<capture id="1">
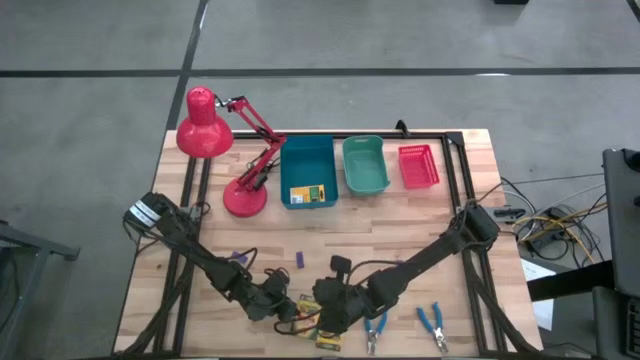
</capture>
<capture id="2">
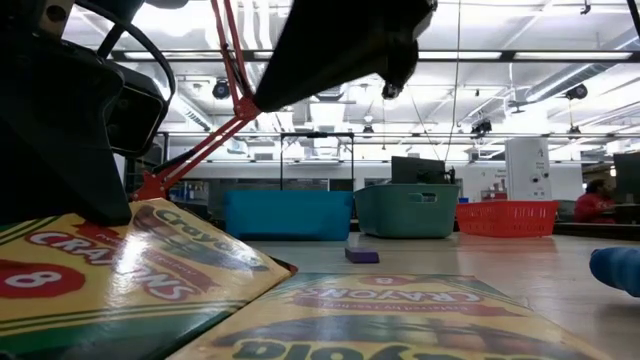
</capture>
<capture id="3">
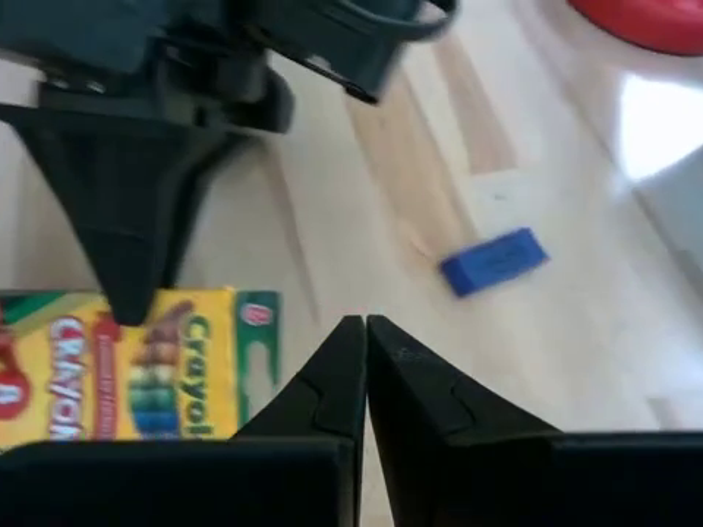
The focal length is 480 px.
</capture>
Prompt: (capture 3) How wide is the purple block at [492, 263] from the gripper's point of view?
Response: Just about 2.0 centimeters.

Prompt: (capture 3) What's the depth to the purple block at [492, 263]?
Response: Roughly 22.5 centimeters.

